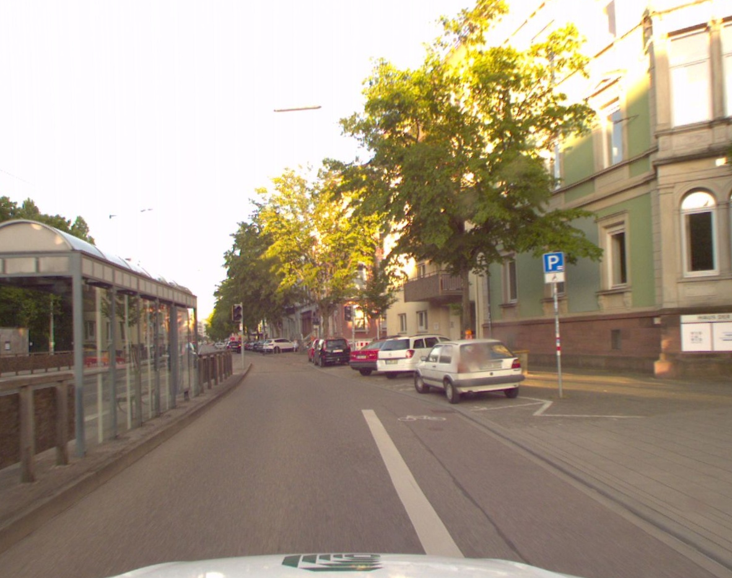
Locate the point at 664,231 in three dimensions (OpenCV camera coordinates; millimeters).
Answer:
(7816, -1455, 16587)

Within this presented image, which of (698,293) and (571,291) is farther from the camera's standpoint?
(571,291)

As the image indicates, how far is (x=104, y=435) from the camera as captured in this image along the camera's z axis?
29.3ft

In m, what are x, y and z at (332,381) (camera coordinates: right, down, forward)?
(-1.25, 3.34, 21.59)

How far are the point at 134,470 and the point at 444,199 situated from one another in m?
11.7

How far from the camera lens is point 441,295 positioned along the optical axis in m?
29.9

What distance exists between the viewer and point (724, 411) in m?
10.4

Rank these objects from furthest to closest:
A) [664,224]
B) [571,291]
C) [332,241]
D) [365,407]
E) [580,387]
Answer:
[332,241], [571,291], [664,224], [580,387], [365,407]

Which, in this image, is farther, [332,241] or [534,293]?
[332,241]

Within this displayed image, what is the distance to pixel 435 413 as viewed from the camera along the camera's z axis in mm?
12317

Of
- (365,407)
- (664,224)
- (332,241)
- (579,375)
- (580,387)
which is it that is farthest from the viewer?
(332,241)

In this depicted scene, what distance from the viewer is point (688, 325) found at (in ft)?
52.8

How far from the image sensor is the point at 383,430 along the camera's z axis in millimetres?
9961

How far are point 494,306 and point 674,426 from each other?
18499mm

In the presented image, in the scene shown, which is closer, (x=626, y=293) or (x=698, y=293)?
(x=698, y=293)

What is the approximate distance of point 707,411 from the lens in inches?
414

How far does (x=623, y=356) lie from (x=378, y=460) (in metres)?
14.1

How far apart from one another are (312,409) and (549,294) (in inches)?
532

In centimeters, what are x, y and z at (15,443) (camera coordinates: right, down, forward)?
(-335, 145, 543)

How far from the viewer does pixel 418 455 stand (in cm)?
777

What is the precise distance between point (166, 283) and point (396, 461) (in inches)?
284

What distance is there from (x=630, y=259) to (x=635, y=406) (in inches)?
345

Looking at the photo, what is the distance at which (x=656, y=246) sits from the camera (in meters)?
18.1
